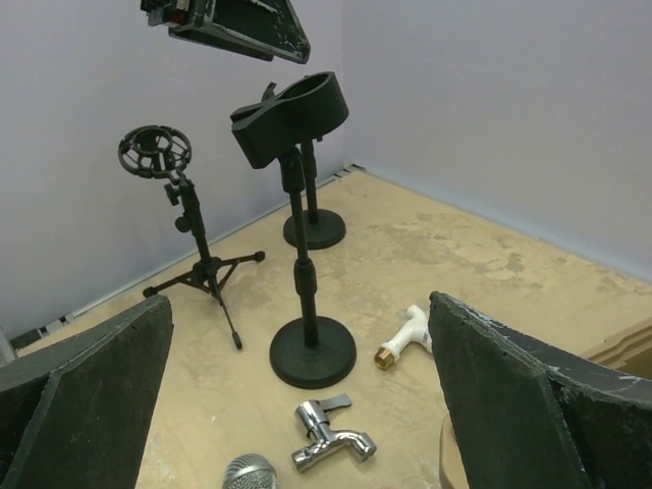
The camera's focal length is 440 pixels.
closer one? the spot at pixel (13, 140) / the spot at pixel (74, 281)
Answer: spot at pixel (13, 140)
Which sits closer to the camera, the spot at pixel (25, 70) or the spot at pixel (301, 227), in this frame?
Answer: spot at pixel (301, 227)
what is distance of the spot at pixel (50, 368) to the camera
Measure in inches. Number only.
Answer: 3.2
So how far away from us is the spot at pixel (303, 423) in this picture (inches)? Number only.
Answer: 18.3
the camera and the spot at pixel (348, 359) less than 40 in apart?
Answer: yes
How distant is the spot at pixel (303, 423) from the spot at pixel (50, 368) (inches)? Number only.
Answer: 16.5
